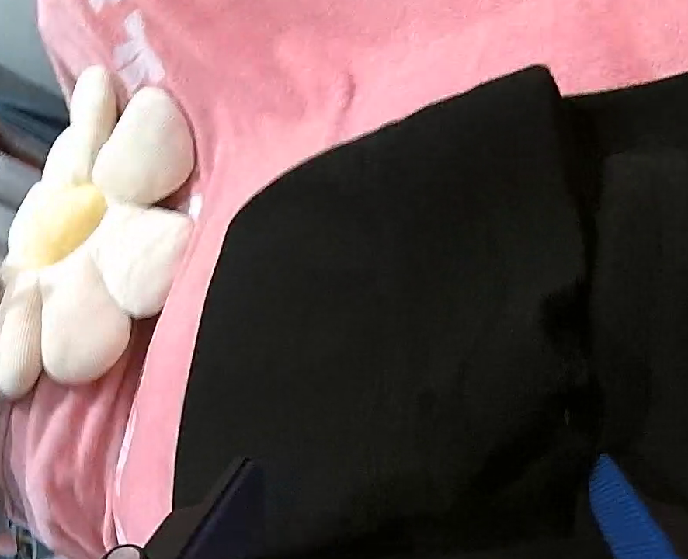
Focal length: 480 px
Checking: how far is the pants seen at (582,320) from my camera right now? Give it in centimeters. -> 11.4 centimeters
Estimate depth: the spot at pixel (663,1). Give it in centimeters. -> 18.6 centimeters
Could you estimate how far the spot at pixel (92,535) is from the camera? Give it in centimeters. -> 54.5 centimeters
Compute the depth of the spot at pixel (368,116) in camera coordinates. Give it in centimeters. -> 35.6 centimeters
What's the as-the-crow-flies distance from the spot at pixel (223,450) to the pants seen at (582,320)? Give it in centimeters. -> 14.2 centimeters
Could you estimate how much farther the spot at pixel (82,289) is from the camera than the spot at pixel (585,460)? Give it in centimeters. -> 49.0 centimeters
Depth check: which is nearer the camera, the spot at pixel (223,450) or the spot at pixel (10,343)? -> the spot at pixel (223,450)
